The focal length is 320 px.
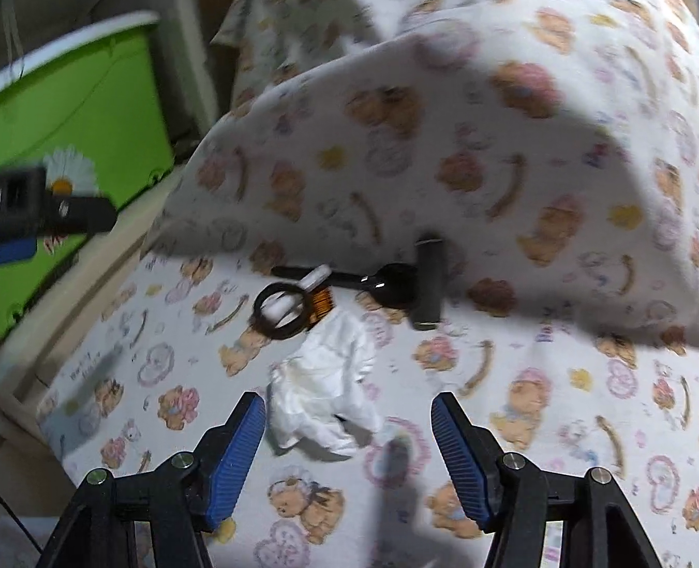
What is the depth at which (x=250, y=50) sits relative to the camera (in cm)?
29.6

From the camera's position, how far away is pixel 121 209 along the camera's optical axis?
0.364 m

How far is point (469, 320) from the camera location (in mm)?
187

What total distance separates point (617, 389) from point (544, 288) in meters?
0.082

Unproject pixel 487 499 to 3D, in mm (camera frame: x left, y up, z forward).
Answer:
(-34, -51, 58)

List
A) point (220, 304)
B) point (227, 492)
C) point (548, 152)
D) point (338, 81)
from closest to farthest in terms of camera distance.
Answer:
point (227, 492) → point (548, 152) → point (338, 81) → point (220, 304)

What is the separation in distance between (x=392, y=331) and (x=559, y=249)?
0.367 ft

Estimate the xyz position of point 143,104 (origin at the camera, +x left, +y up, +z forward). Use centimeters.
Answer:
(28.8, 26.4, 32.6)

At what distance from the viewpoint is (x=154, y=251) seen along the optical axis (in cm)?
27.7

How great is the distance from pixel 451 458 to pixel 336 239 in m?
0.163

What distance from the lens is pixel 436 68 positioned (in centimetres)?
12.1

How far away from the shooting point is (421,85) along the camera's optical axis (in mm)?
130

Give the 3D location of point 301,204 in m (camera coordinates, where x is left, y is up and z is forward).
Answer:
(0.032, 0.055, 0.211)

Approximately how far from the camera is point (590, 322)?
0.166 m

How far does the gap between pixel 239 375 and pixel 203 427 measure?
39 mm

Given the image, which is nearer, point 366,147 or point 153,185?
point 366,147

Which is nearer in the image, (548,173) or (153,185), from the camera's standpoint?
(548,173)

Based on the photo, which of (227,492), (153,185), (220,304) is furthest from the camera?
(153,185)

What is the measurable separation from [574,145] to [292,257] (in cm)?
20.3

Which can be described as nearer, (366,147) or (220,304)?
(366,147)

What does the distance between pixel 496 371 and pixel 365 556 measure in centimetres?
11.9

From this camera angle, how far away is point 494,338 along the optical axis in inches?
6.89

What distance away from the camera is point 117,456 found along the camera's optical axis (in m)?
0.138
